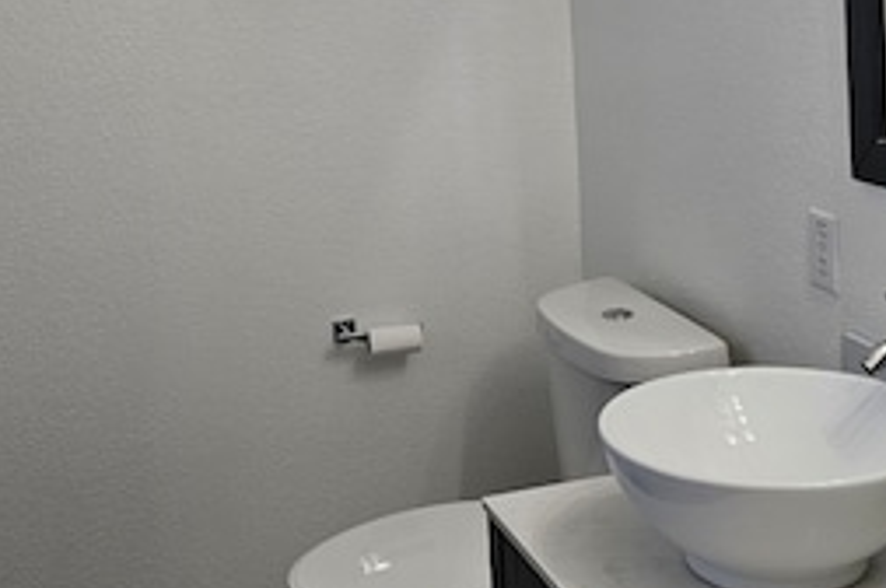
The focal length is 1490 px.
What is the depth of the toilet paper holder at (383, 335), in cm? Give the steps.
Edge pixels: (331, 335), (424, 342)
Physical span ≈ 17.6 cm
Span in pixels = √((424 - 331)² + (342 - 335)²) = 93 px
Depth = focal length · physical span / span in pixels = 1490 · 17.6 / 93 = 282.0 cm
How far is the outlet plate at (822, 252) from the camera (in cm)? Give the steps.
Edge pixels: (821, 210), (823, 295)
Physical span ≈ 11.9 cm
Span in pixels = √((823 - 821)² + (295 - 210)²) = 85 px
Depth = focal length · physical span / span in pixels = 1490 · 11.9 / 85 = 208.6 cm
